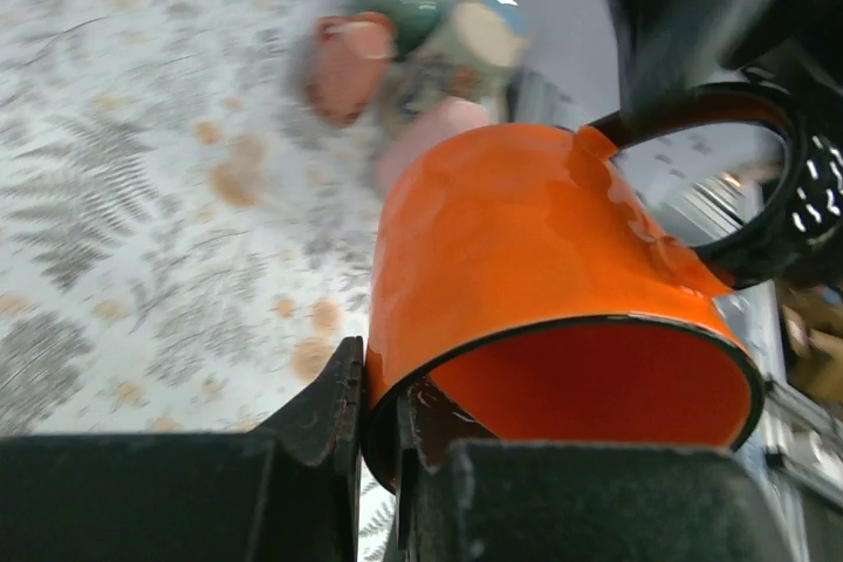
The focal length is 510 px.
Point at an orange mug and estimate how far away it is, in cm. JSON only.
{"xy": [542, 299], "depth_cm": 9.9}
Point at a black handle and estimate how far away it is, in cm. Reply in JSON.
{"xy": [763, 251], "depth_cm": 10.9}
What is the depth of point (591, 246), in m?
0.11
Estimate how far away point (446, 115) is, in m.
0.45
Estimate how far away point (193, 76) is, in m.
0.47
